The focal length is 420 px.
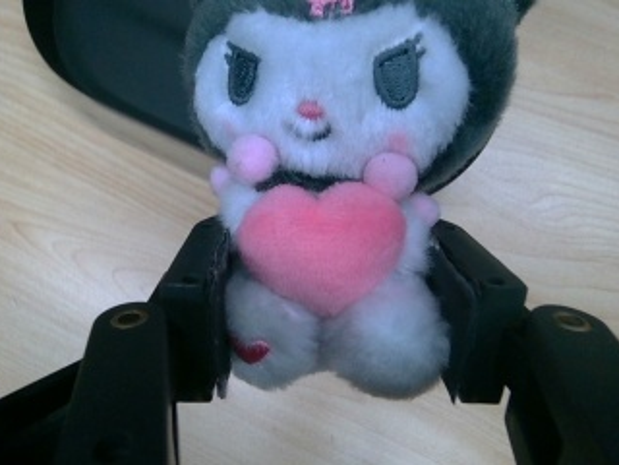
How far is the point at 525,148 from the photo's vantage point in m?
0.262

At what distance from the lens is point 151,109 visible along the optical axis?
0.267 metres

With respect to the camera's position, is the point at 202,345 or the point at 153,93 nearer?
the point at 202,345

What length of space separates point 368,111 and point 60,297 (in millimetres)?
259

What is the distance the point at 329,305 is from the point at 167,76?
0.242m

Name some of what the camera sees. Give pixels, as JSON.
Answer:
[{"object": "plush toy", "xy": [335, 194]}]

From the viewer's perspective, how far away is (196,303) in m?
0.072

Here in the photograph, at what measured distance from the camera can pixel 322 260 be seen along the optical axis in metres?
0.075

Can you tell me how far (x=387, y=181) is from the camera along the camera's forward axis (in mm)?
81

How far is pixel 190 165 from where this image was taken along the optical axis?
0.873 ft

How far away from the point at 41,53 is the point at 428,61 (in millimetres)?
266

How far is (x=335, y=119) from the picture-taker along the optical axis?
7.9cm

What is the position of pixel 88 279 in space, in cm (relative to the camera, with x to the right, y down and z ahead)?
(-14.3, 3.1, 26.3)

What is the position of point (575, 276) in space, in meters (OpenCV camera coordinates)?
(0.158, 0.026, 0.256)

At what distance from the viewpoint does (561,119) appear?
263mm

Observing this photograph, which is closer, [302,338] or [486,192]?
[302,338]

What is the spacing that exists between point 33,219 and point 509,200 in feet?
0.994

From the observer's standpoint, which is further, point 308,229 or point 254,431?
point 254,431
